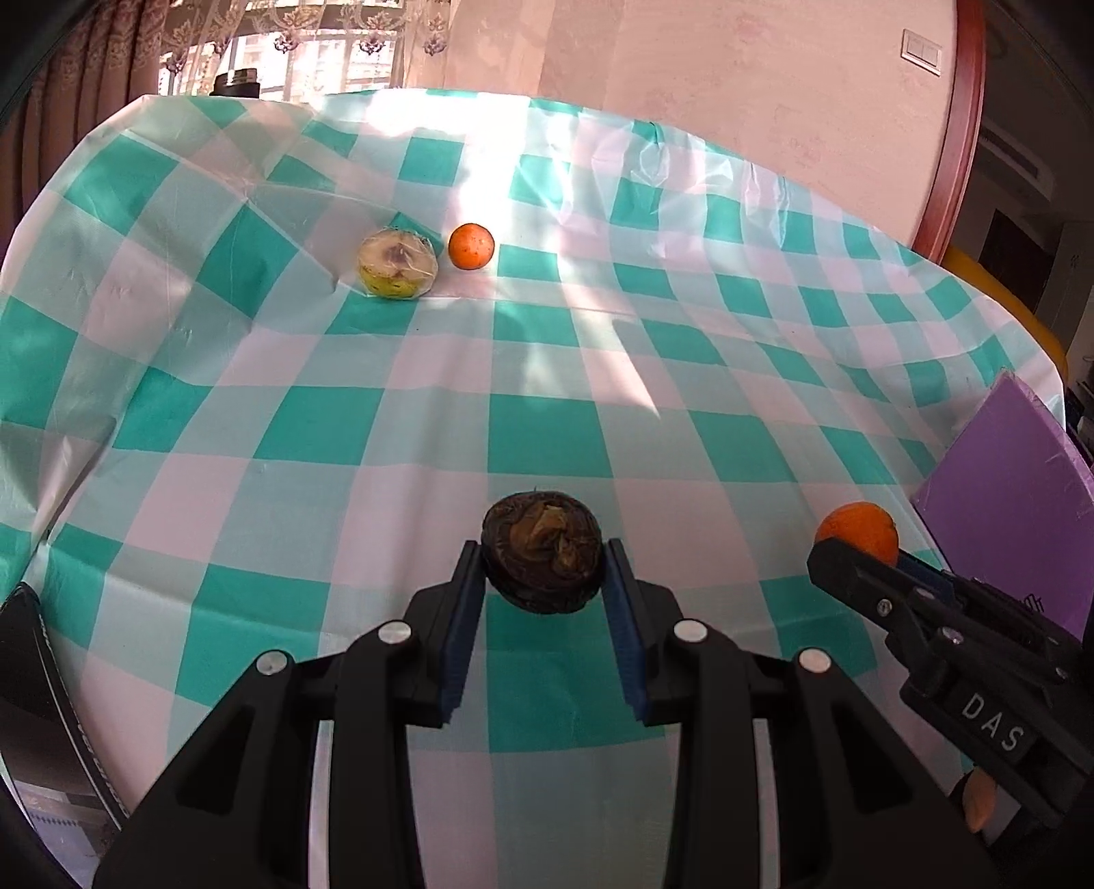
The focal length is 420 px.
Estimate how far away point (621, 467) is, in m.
0.193
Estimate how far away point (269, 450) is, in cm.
16.5
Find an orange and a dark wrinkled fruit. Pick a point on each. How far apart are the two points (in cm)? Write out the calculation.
Orange: pixel (863, 526), depth ≈ 11.4 cm
Dark wrinkled fruit: pixel (541, 538), depth ≈ 10.9 cm
Offset across the image ≈ 11.2 cm
Depth offset = 11.4 - 10.9 = 0.5 cm
Total distance = √(offset across the image² + depth offset²) = √(11.2² + 0.5²) = 11.2 cm
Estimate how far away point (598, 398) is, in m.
0.229
